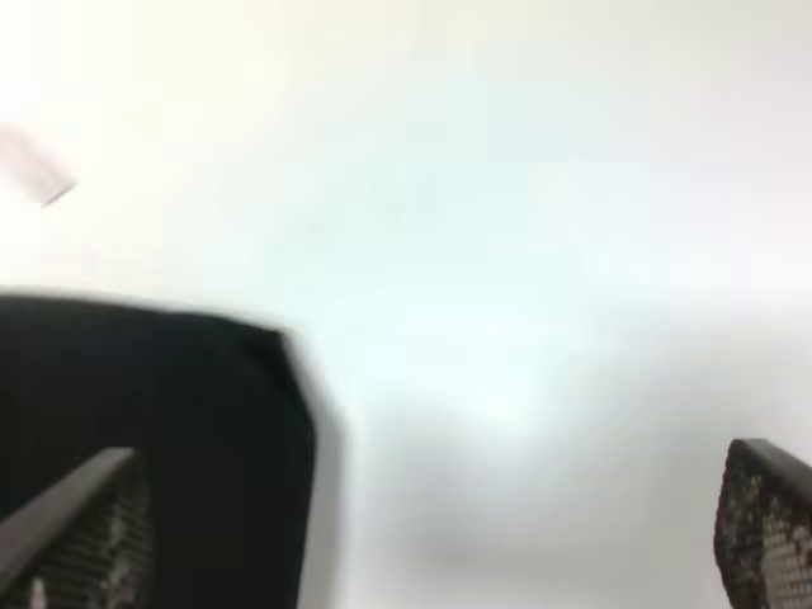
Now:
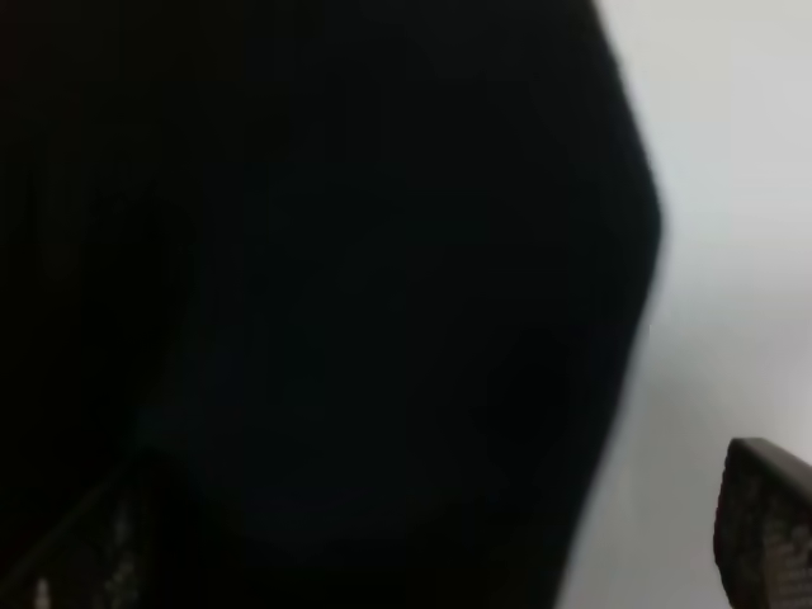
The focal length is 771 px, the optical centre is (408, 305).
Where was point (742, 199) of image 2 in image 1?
[394, 401]
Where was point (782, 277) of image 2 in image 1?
[439, 446]
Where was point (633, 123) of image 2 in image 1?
[295, 371]
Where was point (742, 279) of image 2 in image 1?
[408, 453]
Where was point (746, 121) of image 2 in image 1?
[383, 351]
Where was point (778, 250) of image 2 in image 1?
[431, 429]
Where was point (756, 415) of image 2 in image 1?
[442, 546]
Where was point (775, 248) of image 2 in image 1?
[428, 427]
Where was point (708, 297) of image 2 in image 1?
[383, 470]
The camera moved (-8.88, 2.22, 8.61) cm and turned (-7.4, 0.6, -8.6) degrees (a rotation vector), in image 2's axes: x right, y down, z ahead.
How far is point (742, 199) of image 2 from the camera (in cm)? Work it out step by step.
In image 1: (394, 401)
Lens distortion: small
Without the rotation = (394, 401) rotated by (7.4, -0.6, 8.6) degrees = (379, 298)
Disparity in x = 379 − 742 = -363 px
Pixels from centre = 379 − 408 = -29 px
Depth = (focal length × move right − pixels from centre × move ahead) / disparity = (771 × (-8.88) − (-29) × 8.61) / (-363) = (-6846.48 − (-249.69)) / (-363) = -6596.79 / (-363) = 18.2 cm
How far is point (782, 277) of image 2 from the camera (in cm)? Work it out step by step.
In image 1: (439, 446)
Lens distortion: small
Without the rotation = (439, 446) rotated by (7.4, -0.6, 8.6) degrees = (417, 348)
Disparity in x = 417 − 782 = -365 px
Pixels from centre = 417 − 408 = 9 px
Depth = (focal length × move right − pixels from centre × move ahead) / disparity = (771 × (-8.88) − 9 × 8.61) / (-365) = (-6846.48 − 77.49) / (-365) = -6923.97 / (-365) = 19.0 cm
